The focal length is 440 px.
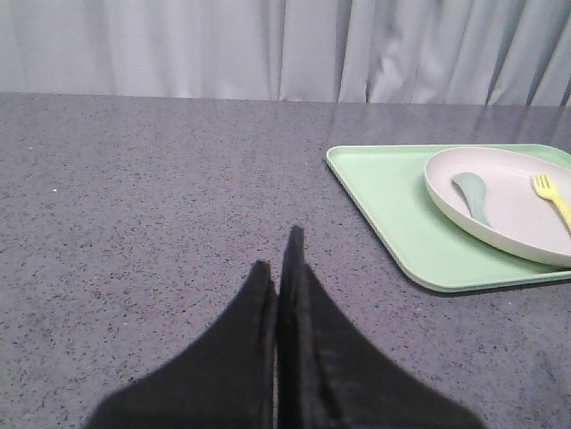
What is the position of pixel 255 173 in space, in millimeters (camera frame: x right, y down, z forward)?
(-37, -25, 523)

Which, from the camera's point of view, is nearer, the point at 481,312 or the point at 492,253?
the point at 481,312

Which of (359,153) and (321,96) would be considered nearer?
(359,153)

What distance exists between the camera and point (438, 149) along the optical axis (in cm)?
63.7

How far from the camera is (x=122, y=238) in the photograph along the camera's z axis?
0.393 meters

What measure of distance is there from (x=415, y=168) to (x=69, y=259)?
0.422 metres

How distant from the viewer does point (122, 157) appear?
52.1 cm

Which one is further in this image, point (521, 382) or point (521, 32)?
point (521, 32)

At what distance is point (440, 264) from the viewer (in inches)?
16.06

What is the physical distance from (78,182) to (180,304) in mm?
211

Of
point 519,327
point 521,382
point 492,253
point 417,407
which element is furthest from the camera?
point 492,253

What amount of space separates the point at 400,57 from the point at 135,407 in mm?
785

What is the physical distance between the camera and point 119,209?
1.410 ft

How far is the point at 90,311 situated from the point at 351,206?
0.277m

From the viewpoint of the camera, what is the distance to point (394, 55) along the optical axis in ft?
2.503

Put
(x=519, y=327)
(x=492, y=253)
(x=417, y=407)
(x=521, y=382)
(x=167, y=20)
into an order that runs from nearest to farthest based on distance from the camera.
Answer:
(x=417, y=407), (x=521, y=382), (x=519, y=327), (x=492, y=253), (x=167, y=20)

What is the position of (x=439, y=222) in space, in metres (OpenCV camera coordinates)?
(0.164, 0.030, 0.471)

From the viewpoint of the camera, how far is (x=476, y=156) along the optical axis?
583 mm

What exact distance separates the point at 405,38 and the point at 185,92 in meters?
0.381

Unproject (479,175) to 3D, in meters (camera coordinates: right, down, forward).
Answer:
(0.251, -0.025, 0.571)

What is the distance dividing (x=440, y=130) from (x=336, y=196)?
1.040 feet

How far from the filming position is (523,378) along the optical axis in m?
0.311

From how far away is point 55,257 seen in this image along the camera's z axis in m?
0.362
